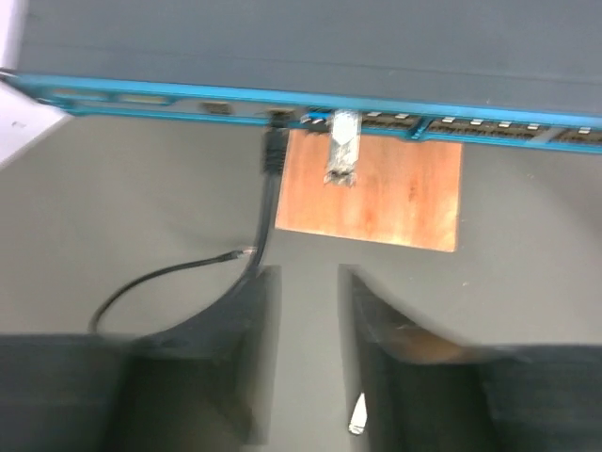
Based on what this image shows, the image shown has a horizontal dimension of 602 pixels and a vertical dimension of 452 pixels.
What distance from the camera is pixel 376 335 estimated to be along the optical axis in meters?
0.083

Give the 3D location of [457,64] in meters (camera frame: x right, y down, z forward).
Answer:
(0.072, -0.077, 0.174)

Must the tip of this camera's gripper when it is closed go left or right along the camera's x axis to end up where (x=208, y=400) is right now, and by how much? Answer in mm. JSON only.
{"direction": "left", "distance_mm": 18}

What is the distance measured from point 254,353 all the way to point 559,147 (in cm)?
20.1

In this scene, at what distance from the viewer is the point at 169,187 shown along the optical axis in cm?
47.5

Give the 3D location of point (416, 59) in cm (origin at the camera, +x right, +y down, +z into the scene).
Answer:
(5.3, -8.0, 17.5)

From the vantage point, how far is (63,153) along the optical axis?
48.3 cm

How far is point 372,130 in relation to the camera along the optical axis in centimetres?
20.7

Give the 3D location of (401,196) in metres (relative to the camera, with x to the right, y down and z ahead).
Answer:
(0.120, -0.038, 0.462)

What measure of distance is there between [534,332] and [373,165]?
286mm

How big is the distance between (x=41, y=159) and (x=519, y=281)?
638 millimetres

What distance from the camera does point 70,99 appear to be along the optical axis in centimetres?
20.0

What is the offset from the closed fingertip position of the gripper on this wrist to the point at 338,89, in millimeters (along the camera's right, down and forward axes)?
(15, -84, 26)

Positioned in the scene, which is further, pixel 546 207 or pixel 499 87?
pixel 546 207

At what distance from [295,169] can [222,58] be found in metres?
0.293

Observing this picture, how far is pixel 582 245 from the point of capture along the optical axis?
0.462m

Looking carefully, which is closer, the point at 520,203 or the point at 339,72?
the point at 339,72

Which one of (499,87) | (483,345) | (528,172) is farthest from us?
(528,172)

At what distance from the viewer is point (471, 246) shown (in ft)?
1.517

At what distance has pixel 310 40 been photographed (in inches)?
7.02

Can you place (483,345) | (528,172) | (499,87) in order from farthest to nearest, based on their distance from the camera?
(528,172), (483,345), (499,87)

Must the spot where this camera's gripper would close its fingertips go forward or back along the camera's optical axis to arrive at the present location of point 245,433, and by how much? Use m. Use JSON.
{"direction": "back", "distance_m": 0.049}

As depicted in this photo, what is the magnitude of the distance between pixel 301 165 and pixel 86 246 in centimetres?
29.3

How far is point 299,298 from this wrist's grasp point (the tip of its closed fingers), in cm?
31.2

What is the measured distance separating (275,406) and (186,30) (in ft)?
1.317

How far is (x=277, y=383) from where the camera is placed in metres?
0.438
